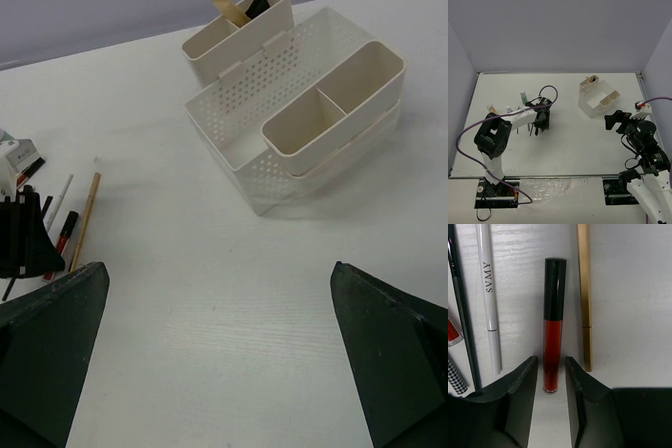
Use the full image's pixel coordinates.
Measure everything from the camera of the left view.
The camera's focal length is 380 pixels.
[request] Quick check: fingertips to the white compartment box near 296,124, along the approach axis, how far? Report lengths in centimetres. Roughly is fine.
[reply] 20 cm along the approach axis.
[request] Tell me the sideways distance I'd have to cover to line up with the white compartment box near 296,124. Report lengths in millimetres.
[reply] Maybe 71 mm to the right.
